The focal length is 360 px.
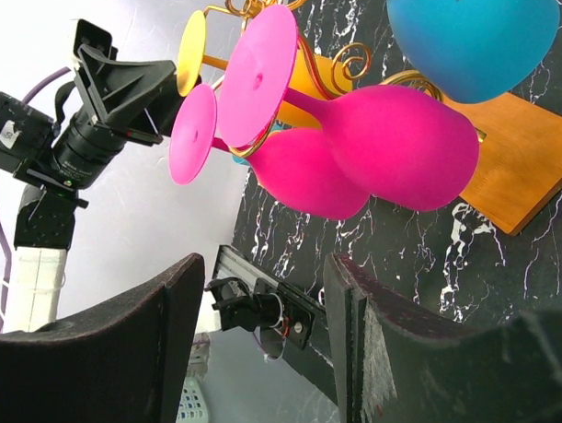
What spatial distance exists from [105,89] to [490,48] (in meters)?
0.328

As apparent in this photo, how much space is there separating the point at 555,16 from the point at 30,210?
502 mm

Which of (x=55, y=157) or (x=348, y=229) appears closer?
(x=55, y=157)

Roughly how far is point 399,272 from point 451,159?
0.297m

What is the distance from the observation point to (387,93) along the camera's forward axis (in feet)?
0.745

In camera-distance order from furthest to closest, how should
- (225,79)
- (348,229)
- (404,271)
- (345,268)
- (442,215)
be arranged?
(348,229), (404,271), (442,215), (225,79), (345,268)

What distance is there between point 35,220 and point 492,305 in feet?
1.711

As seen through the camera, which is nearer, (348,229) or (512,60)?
(512,60)

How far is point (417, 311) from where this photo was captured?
0.272ft

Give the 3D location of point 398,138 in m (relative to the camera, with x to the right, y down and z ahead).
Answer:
(0.072, -0.044, 0.220)

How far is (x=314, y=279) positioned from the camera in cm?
64.3

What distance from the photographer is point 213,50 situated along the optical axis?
0.844 m

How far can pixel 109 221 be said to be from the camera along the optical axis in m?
0.800

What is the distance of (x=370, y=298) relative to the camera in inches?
3.60

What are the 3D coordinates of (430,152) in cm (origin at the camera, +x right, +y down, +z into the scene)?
(9.4, -3.7, 22.6)

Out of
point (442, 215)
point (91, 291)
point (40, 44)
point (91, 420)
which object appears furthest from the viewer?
point (91, 291)

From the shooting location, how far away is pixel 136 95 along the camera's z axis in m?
0.345

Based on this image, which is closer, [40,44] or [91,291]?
[40,44]

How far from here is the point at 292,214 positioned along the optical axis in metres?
0.727

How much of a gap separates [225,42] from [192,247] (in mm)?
502

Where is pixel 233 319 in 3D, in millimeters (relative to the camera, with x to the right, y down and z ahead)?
(-81, 184, 614)

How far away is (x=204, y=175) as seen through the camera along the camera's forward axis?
89.4 cm
